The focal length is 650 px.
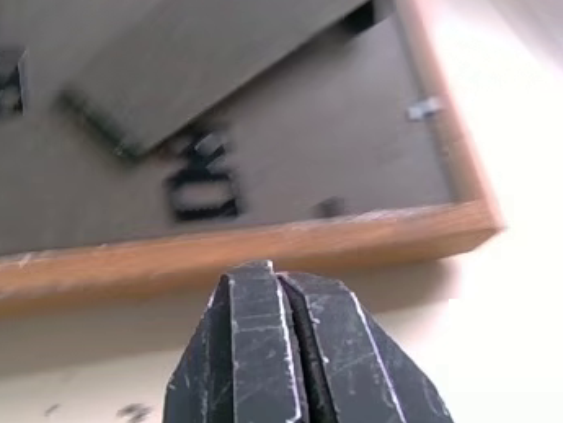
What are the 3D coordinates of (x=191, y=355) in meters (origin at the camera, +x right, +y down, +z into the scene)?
(-0.011, 0.017, 0.076)

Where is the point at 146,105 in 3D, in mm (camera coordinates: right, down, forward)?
(-38, -30, 182)

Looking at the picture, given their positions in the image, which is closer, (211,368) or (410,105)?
(211,368)

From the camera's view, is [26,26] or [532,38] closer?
[26,26]

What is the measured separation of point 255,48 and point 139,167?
0.050 m

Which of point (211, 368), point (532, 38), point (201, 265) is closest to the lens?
point (211, 368)

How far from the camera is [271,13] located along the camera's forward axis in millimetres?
197

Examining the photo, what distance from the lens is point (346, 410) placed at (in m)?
0.063

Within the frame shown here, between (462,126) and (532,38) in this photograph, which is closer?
(462,126)

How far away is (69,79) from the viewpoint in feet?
0.601

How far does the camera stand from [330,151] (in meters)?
0.194

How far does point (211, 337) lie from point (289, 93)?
0.136 meters

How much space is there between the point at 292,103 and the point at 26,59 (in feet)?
0.257

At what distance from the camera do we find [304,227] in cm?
17.7

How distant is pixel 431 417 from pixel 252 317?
2.3 cm

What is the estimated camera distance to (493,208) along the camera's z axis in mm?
195

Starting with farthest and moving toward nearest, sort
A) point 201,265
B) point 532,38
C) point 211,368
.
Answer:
point 532,38
point 201,265
point 211,368

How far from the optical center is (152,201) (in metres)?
0.171

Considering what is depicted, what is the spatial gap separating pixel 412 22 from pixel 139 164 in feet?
0.369

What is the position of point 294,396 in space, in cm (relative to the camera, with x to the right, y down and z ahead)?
(0.1, 1.9, 6.4)

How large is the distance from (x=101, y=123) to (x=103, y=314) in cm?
5.3

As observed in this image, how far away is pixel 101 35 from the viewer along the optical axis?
0.192 metres

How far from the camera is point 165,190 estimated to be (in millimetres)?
174
